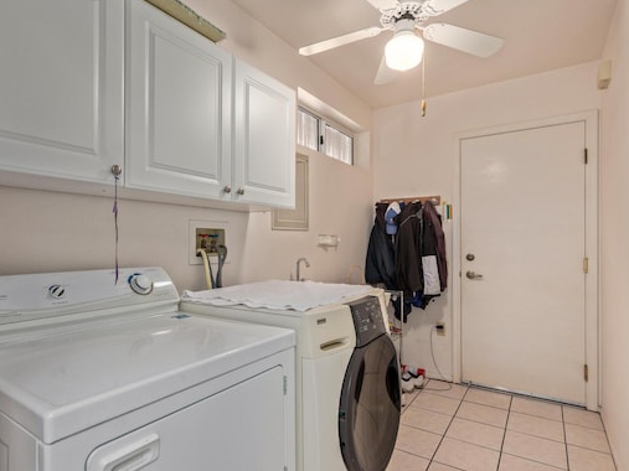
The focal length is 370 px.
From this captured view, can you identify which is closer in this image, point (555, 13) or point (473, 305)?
point (555, 13)

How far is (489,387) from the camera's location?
10.5ft

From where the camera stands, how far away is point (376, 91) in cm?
332

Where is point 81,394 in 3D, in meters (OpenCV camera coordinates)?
(-0.44, 0.30, 0.66)

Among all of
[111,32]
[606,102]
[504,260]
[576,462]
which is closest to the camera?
[111,32]

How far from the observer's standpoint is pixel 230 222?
199 centimetres

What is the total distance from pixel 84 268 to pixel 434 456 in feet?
6.94

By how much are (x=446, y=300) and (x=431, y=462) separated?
1.54m

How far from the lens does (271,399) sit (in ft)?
3.60

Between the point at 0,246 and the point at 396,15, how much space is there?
6.04ft

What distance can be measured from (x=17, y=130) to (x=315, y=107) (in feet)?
7.66

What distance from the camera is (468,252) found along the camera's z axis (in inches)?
130

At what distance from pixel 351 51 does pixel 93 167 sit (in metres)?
2.09

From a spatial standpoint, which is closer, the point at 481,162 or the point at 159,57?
the point at 159,57

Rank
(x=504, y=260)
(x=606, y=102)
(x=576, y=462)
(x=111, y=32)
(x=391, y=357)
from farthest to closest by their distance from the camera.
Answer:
(x=504, y=260), (x=606, y=102), (x=576, y=462), (x=391, y=357), (x=111, y=32)

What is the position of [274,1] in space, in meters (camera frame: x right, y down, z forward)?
(-0.23, -1.30, 2.06)

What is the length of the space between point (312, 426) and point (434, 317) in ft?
8.07

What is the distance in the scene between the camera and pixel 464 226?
3313 millimetres

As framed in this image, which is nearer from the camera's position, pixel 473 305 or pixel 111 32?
pixel 111 32

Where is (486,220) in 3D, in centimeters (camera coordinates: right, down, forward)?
(145, -13, 323)

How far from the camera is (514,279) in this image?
313 centimetres

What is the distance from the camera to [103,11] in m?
1.11

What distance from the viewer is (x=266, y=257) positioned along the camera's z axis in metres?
2.27
